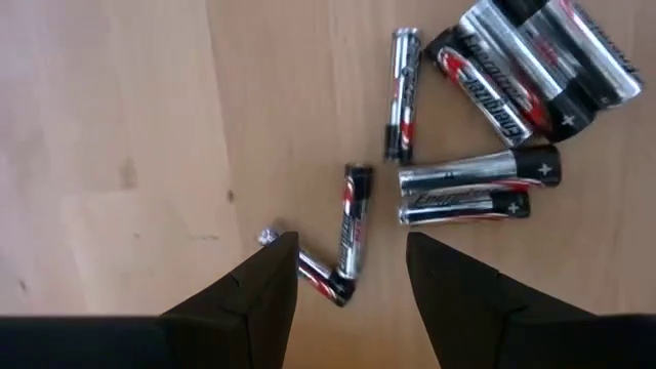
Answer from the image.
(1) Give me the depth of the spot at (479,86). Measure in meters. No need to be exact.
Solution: ~0.10 m
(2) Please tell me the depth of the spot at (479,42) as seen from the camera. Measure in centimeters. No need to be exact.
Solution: ~10 cm
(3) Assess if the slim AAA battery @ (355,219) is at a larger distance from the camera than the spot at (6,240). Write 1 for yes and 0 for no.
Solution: 0
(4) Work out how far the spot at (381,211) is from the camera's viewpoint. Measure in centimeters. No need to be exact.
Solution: ~13 cm
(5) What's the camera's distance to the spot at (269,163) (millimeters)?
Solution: ~132 mm
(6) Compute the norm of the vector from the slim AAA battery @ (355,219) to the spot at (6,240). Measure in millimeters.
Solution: ~186 mm
